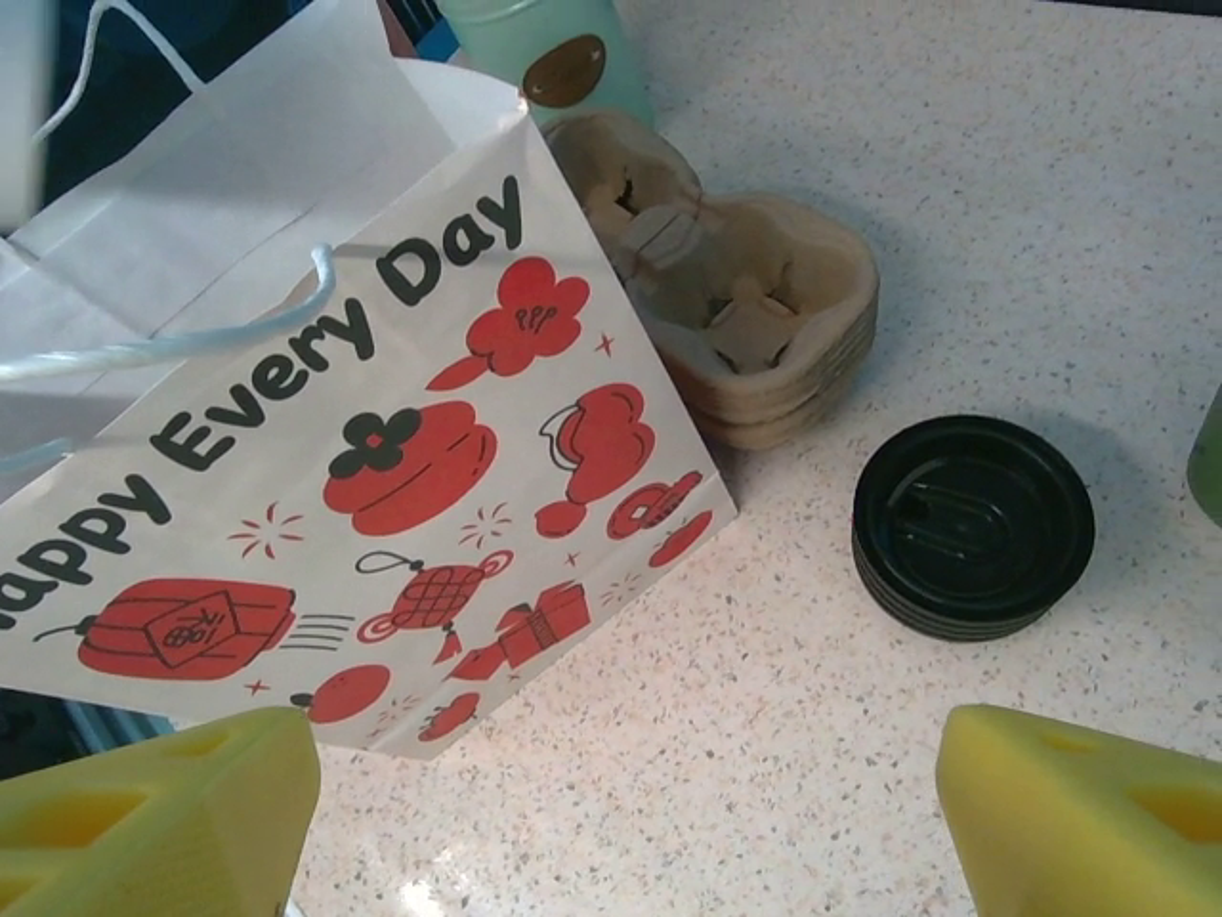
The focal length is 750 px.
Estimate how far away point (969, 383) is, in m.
0.39
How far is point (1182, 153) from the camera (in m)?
0.40
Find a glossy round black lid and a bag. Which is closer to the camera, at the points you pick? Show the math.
Glossy round black lid: at (974, 520), depth ≈ 31.4 cm
Bag: at (371, 511), depth ≈ 23.7 cm
Comparison: 23.7 < 31.4
Answer: bag
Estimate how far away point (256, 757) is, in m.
0.08
